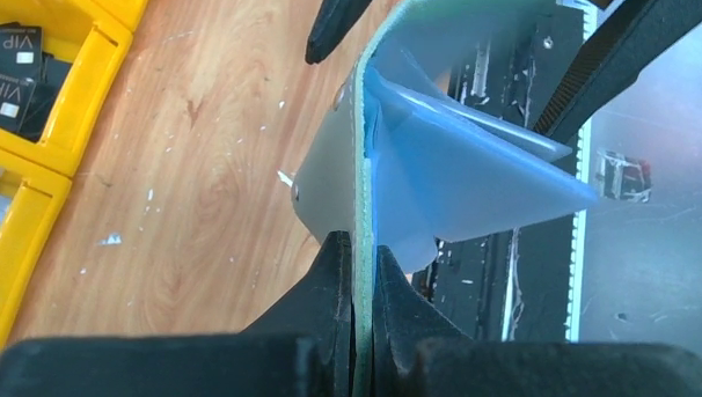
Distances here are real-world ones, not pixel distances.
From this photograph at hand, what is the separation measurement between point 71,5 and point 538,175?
35.1cm

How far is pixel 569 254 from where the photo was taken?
1.388ft

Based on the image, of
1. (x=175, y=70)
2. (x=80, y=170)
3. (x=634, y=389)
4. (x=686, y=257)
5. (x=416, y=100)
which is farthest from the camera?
(x=686, y=257)

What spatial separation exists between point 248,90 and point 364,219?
34.3 cm

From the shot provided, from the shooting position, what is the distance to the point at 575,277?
0.419 meters

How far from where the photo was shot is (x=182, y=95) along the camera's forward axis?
40.5 cm

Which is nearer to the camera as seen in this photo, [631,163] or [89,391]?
[89,391]

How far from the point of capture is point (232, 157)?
1.307ft

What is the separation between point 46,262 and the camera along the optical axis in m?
0.357

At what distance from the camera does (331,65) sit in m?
0.433

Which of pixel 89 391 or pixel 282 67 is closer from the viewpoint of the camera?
pixel 89 391

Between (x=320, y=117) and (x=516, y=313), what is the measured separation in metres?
0.226

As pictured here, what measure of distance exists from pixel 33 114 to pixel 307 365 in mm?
403

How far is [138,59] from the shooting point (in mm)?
406

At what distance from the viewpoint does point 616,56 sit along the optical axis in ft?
0.420

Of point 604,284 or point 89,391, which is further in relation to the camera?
point 604,284

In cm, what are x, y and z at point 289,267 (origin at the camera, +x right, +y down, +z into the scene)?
(-4.7, 5.3, 38.4)

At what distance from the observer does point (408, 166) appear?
12.3cm

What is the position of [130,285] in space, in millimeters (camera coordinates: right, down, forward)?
(-157, 62, 362)

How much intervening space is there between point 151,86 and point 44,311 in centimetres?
18.3

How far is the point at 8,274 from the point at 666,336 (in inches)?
19.70

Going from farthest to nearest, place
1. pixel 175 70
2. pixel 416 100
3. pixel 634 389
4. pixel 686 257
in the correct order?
1. pixel 686 257
2. pixel 175 70
3. pixel 416 100
4. pixel 634 389

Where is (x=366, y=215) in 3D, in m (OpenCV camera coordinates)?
(0.003, 0.003, 0.096)
